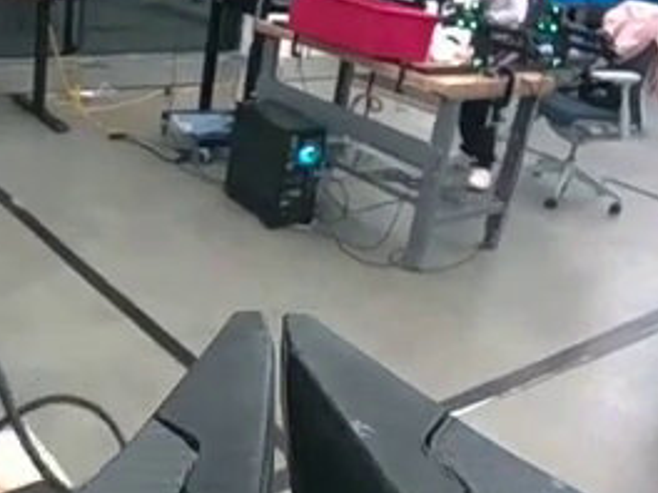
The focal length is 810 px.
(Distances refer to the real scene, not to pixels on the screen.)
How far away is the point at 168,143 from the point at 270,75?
0.843 meters

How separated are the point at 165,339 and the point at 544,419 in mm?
1281

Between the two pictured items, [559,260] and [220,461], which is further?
[559,260]

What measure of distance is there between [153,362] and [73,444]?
0.504m

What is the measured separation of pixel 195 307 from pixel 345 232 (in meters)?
1.078

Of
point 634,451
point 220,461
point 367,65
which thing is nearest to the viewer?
point 220,461

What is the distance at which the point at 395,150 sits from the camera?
11.712 feet

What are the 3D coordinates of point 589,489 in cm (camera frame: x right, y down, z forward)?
(73.4, 69.6, 249.8)

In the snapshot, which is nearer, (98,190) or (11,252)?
(11,252)

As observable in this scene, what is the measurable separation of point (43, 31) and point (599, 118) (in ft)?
10.428

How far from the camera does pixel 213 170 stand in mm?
4403

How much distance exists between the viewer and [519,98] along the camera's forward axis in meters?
3.810

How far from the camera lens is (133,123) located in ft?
16.055

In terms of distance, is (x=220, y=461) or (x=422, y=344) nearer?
(x=220, y=461)

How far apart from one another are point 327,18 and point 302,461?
12.023 ft

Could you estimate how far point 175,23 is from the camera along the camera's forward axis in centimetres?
566.4

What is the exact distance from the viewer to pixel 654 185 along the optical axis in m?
5.356

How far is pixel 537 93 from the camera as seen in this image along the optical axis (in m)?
3.767

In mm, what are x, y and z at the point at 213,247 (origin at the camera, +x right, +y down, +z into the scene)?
(-517, 2, 3519)

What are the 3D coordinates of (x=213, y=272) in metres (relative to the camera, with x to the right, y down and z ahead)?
(-0.488, 0.104, 3.322)

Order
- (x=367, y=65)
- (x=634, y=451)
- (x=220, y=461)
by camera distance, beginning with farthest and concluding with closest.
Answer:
1. (x=367, y=65)
2. (x=634, y=451)
3. (x=220, y=461)

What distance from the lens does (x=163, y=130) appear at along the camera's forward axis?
4823 millimetres

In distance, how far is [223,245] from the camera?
11.686ft
